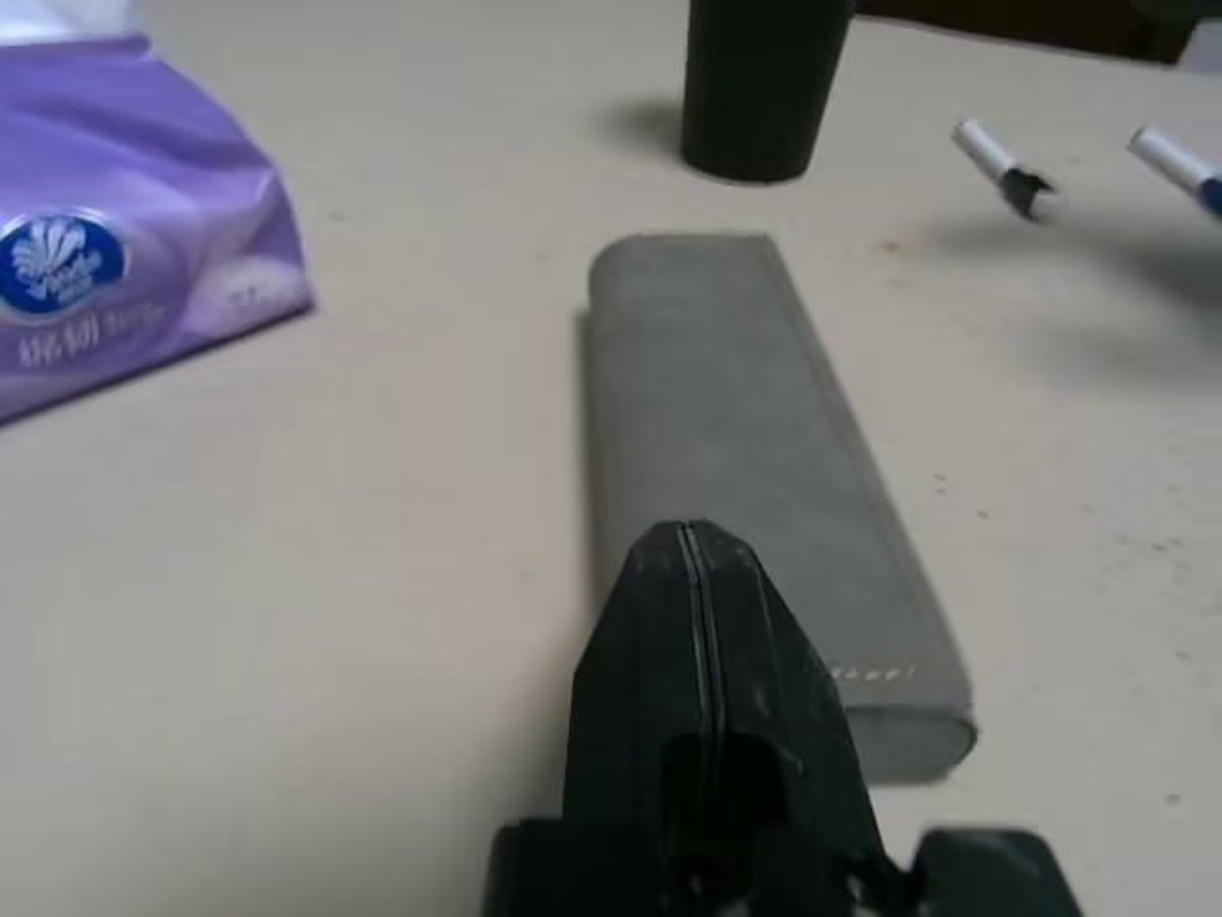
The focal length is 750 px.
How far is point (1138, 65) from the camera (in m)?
0.53
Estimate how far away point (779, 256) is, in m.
0.21
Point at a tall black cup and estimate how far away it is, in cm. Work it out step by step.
Pixel: (760, 56)
Edge pixels: (685, 83), (828, 93)
Size in the image = √((828 − 685)² + (93 − 83)²) = 143 px
Physical size ≈ 6.0 cm
Depth = focal length × physical size ÷ size in the image = 750 × 6.0 ÷ 143 = 31.5 cm
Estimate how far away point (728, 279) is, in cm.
20.1
